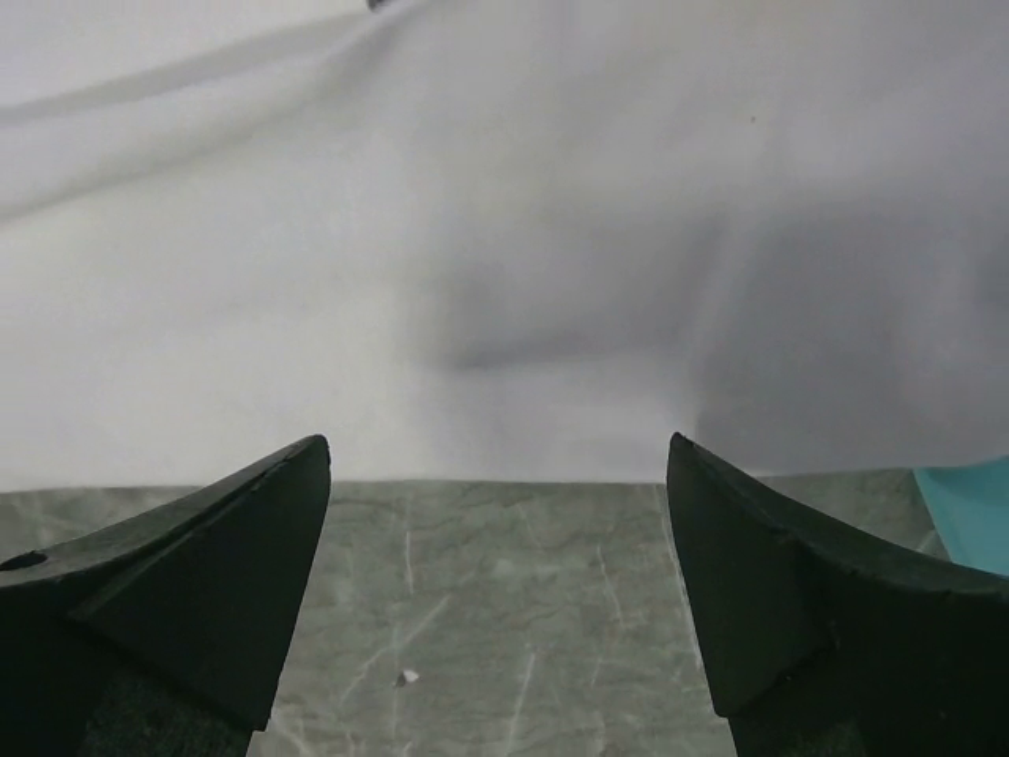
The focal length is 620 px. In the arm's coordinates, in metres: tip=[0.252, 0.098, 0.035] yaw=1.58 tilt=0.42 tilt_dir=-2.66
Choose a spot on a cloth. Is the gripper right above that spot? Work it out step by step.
Cloth: pixel (521, 254)
Going straight down, the gripper lands at: (521, 387)
Error right in the picture ≈ -0.001 m
Error up in the picture ≈ 0.038 m
Picture right, in the arm's axes = (cos(yaw), sin(yaw)) = (cos(1.58), sin(1.58)) = (-0.009, 1.000)
Picture up, in the arm's axes = (-sin(yaw), cos(yaw)) = (-1.000, -0.009)
Move = error right × picture right + error up × picture up = -0.001 × (-0.009, 1.000) + 0.038 × (-1.000, -0.009) = (-0.038, -0.001) m
Goal = tip + move = (0.252, 0.098) + (-0.038, -0.001) = (0.214, 0.097) m
Distance to move = √((-0.038)² + (-0.001)²) = 0.038 m
Lined up (within 0.02 m)? 0.038 ≥ 0.02, so no
